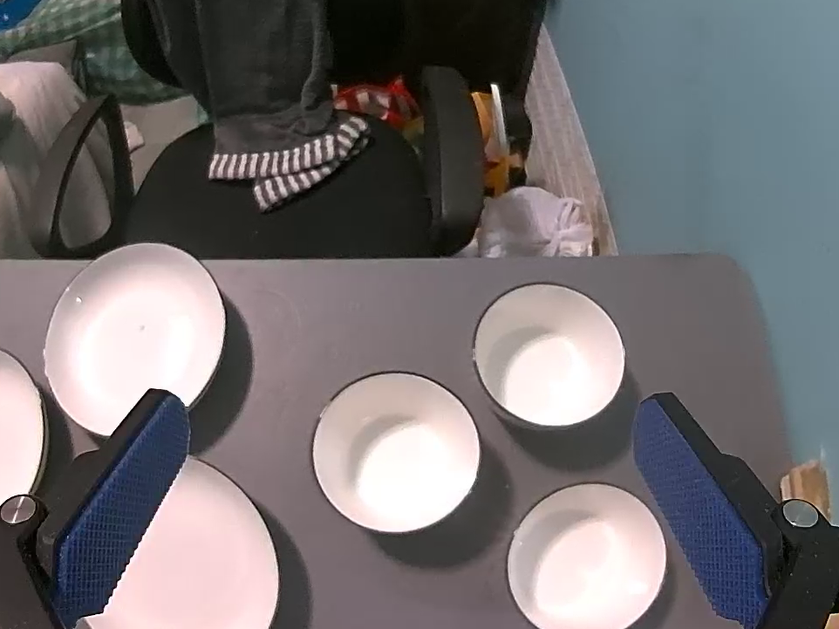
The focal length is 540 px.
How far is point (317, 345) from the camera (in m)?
0.426
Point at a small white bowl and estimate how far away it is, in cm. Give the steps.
Position in the image: (397, 447)
Endpoints: (313, 452), (480, 452)
Apparent span = 480 − 313 = 167 px
True span ≈ 10.8 cm
Depth = focal length × true span / apparent span = 540 × 10.8 / 167 = 34.9 cm
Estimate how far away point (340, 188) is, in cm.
77.2
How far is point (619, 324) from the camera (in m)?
0.439
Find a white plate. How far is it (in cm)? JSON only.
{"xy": [139, 322], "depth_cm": 40.6}
